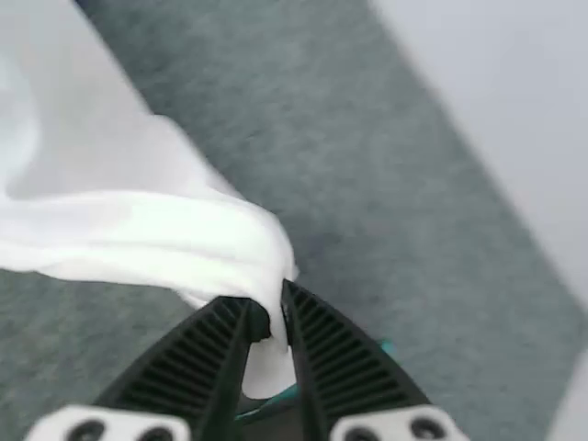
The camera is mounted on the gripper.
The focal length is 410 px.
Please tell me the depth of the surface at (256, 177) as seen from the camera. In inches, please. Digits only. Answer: 13.6
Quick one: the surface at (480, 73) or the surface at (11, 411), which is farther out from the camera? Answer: surface at (480, 73)
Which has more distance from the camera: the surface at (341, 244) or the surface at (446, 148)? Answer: surface at (446, 148)
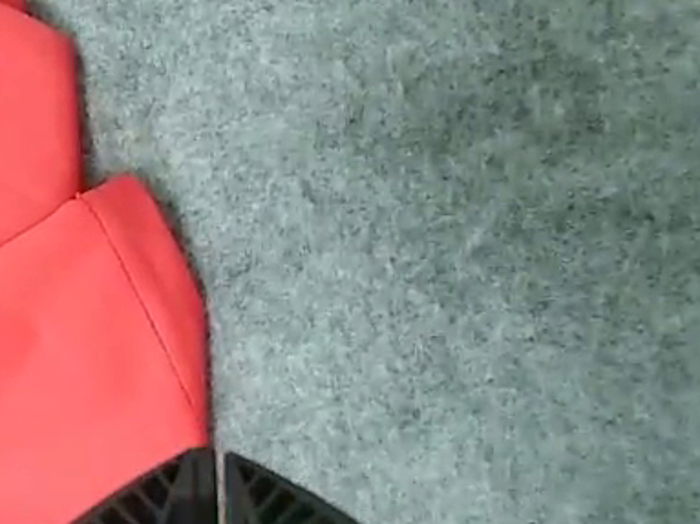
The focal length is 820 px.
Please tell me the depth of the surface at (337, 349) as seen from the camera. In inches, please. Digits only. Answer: 9.4
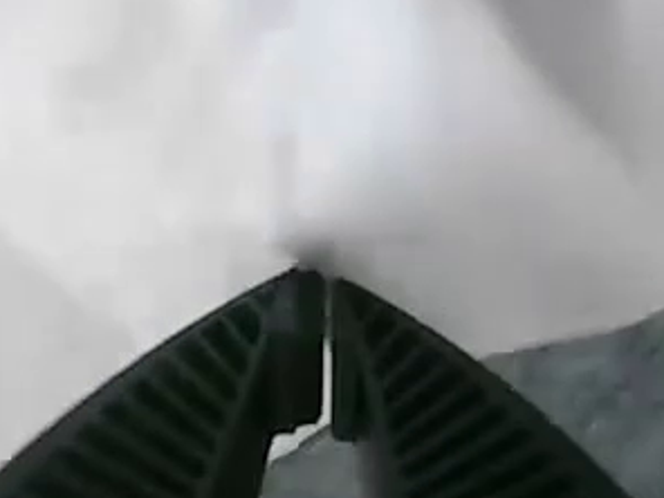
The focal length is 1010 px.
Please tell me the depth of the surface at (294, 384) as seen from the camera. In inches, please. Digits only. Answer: 4.9
